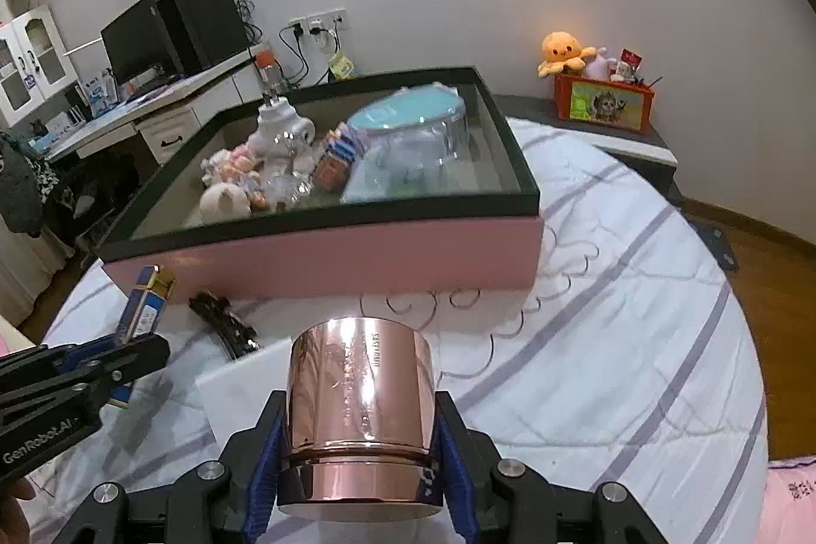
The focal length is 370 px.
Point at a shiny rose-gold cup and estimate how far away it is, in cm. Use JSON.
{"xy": [359, 405], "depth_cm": 8.8}
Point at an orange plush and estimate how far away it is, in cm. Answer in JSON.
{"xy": [560, 47], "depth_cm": 75.8}
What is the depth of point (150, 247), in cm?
19.7
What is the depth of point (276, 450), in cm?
8.9
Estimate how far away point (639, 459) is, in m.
0.11
